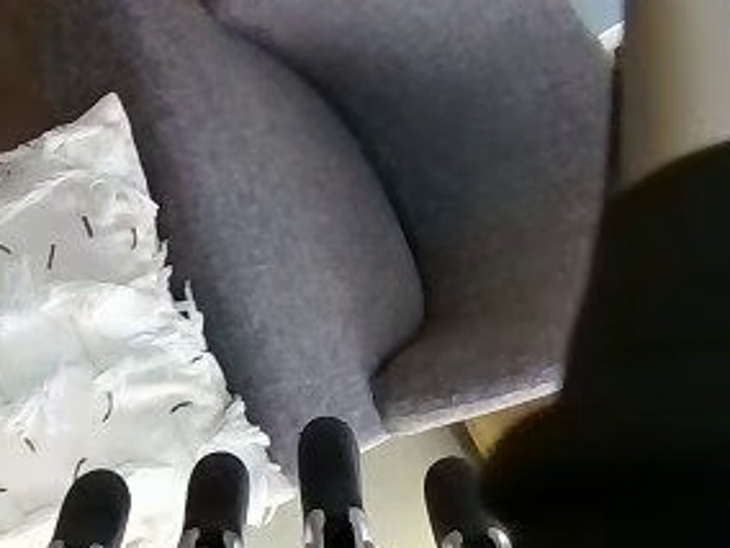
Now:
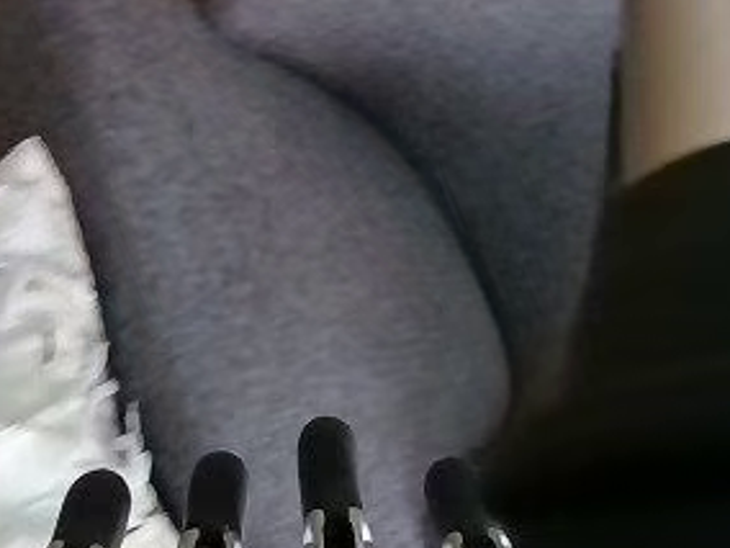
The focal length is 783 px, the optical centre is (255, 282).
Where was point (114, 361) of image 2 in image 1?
[169, 254]
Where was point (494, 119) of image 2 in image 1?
[415, 98]
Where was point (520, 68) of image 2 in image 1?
[436, 58]
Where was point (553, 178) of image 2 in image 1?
[458, 146]
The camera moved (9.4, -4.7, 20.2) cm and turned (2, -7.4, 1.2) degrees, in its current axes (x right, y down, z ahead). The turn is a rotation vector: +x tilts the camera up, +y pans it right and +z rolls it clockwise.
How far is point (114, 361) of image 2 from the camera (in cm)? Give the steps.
Match in image 1: (169, 254)
Lens distortion: small
Without the rotation = (169, 254) rotated by (-2, 7.4, -1.2) degrees = (270, 282)
Parallax in x = 270 - 114 = 156 px
Pixels from centre = 270 - 255 = 15 px
Depth = (focal length * move right - pixels from centre * move ahead) / parallax = (783 * 9.4 - 15 * 20.2) / 156 = (7360.2 - 303) / 156 = 7057.2 / 156 = 45.2 cm
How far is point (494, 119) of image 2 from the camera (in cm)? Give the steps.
Match in image 1: (415, 98)
Lens distortion: small
Without the rotation = (415, 98) rotated by (-2, 7.4, -1.2) degrees = (518, 116)
Parallax in x = 518 - 494 = 24 px
Pixels from centre = 518 - 255 = 263 px
Depth = (focal length * move right - pixels from centre * move ahead) / parallax = (783 * 9.4 - 263 * 20.2) / 24 = (7360.2 - 5312.6) / 24 = 2047.6 / 24 = 85.3 cm
